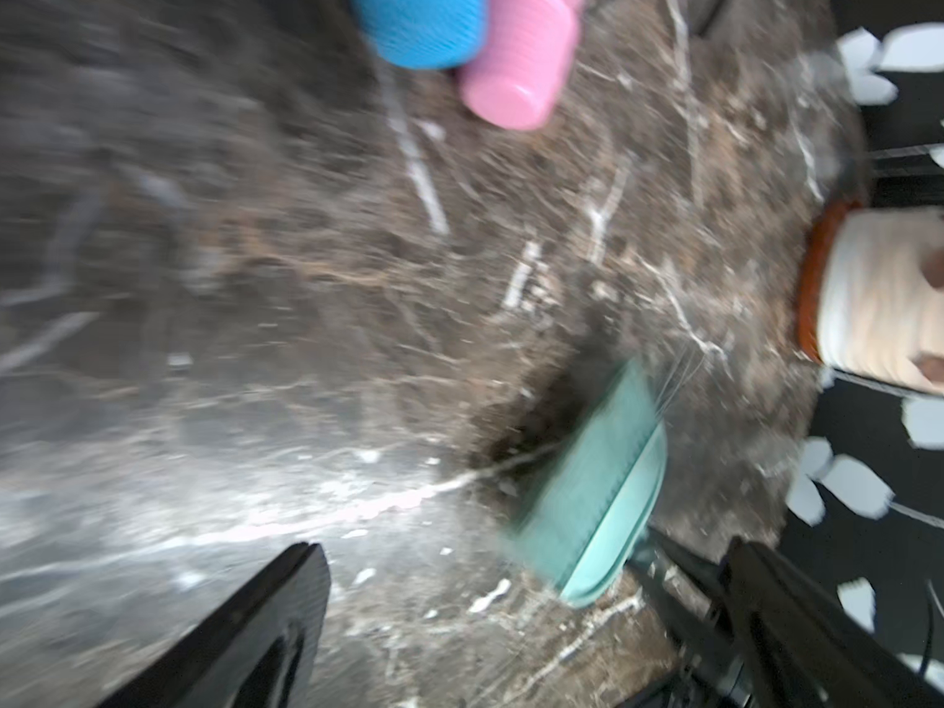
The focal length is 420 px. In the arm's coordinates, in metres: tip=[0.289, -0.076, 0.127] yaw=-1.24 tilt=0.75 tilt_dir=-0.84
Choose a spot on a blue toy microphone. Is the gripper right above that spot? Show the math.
Blue toy microphone: pixel (418, 4)
Spot straight below the gripper: (352, 407)
Gap right in the image ≈ 0.020 m
Gap up in the image ≈ 0.138 m
Image right, in the arm's axes = (cos(yaw), sin(yaw)) = (cos(-1.24), sin(-1.24)) = (0.325, -0.946)
Image up, in the arm's axes = (-sin(yaw), cos(yaw)) = (0.946, 0.325)
Move = gap right · image right + gap up · image up = 0.020 · (0.325, -0.946) + 0.138 · (0.946, 0.325) = (0.137, 0.026) m
Goal = tip + move = (0.289, -0.076) + (0.137, 0.026) = (0.426, -0.050) m
Length of the move = √(0.137² + 0.026²) = 0.139 m
Lined up (within 0.02 m)? 0.139 ≥ 0.02, so no
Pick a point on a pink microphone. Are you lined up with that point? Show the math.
Pink microphone: pixel (512, 81)
Spot straight below the gripper: (352, 407)
Gap right in the image ≈ 0.057 m
Gap up in the image ≈ 0.123 m
Image right, in the arm's axes = (cos(yaw), sin(yaw)) = (cos(-1.24), sin(-1.24)) = (0.325, -0.946)
Image up, in the arm's axes = (-sin(yaw), cos(yaw)) = (0.946, 0.325)
Move = gap right · image right + gap up · image up = 0.057 · (0.325, -0.946) + 0.123 · (0.946, 0.325) = (0.135, -0.014) m
Goal = tip + move = (0.289, -0.076) + (0.135, -0.014) = (0.424, -0.090) m
Length of the move = √(0.135² + (-0.014)²) = 0.136 m
Lined up (within 0.02 m)? 0.136 ≥ 0.02, so no
